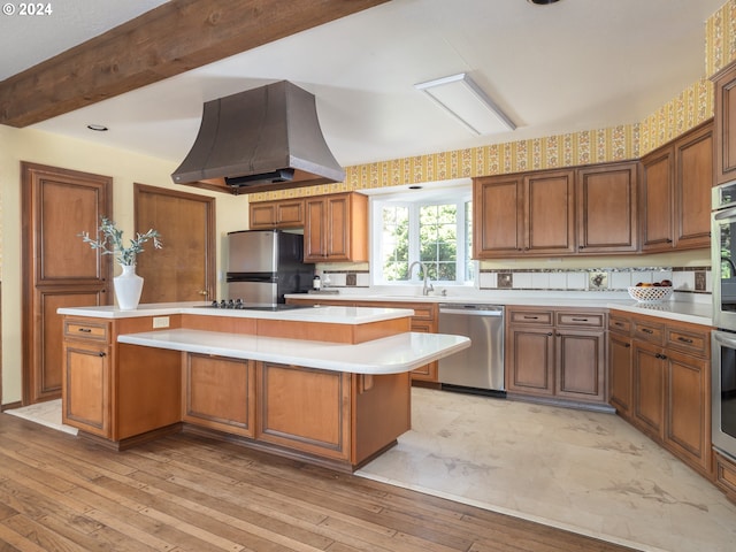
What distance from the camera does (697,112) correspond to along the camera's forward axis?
3.06 m

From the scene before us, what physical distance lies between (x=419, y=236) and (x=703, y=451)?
3492mm

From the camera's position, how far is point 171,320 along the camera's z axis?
3164 millimetres

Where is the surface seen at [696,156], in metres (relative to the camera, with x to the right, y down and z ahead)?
(2.14, -0.77, 2.93)

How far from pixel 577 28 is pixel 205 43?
1.95 m

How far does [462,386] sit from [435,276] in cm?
140

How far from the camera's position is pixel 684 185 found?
10.2ft

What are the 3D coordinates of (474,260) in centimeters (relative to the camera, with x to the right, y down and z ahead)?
(111, -16, 470)

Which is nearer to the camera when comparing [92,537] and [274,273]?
[92,537]

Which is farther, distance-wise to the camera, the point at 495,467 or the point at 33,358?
the point at 33,358

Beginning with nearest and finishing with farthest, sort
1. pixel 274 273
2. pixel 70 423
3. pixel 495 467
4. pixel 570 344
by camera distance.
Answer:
pixel 495 467 < pixel 70 423 < pixel 570 344 < pixel 274 273

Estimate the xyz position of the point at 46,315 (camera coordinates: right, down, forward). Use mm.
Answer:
(-2825, 349, 3959)

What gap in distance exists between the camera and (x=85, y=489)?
2295mm

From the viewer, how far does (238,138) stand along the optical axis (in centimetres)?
305

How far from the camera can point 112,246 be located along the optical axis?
445 centimetres

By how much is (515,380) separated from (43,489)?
3420 mm

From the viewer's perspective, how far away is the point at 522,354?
396 centimetres

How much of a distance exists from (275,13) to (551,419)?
3.26 meters

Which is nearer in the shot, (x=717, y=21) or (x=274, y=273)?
(x=717, y=21)

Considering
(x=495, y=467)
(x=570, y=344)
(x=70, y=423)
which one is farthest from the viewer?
(x=570, y=344)

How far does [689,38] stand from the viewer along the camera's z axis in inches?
99.4

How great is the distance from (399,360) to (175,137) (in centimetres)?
338

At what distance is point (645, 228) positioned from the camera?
373cm
